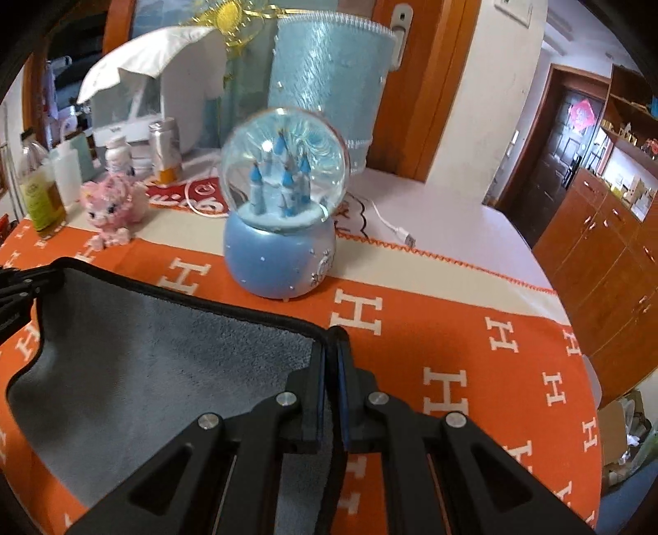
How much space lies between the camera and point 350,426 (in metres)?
0.070

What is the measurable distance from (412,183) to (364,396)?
484 millimetres

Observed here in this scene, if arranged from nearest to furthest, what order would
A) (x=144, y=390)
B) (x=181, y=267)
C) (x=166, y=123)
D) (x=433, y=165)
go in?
1. (x=144, y=390)
2. (x=181, y=267)
3. (x=166, y=123)
4. (x=433, y=165)

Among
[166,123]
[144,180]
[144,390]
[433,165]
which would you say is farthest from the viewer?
[433,165]

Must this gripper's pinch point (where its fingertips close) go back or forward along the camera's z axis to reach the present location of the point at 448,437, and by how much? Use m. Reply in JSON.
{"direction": "back", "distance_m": 0.071}

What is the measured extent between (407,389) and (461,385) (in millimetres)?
55

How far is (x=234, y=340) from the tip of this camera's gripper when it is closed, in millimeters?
78

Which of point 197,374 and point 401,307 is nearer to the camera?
point 197,374

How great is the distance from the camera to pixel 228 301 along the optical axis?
0.688 ft

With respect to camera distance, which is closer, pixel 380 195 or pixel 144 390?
pixel 144 390

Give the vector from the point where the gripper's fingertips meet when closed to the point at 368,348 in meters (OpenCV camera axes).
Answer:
(0.031, 0.018, 0.074)

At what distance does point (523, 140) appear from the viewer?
1811 mm

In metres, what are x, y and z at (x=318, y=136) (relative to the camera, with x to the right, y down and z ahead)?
(-0.008, -0.097, 0.146)

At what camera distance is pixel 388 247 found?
0.300 meters

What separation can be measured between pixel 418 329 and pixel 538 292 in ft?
0.872

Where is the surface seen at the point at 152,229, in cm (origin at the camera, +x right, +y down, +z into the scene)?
(-22.6, -6.9, 25.7)

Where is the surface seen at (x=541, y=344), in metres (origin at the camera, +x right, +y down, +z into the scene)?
(0.273, 0.079, 0.231)

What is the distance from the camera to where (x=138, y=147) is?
0.314m

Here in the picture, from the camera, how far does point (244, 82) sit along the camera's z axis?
39.4 centimetres

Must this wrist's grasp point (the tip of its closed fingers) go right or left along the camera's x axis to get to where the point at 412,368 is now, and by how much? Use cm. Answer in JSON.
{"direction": "right", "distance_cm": 6.9}

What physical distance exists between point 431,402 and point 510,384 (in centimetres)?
10.3

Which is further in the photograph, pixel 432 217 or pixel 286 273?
pixel 432 217

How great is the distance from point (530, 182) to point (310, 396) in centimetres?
322.0

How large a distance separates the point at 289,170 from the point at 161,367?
0.558 feet

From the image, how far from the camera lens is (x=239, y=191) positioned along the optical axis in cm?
17.2

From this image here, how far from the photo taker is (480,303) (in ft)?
0.854

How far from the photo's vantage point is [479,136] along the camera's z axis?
39.2 centimetres
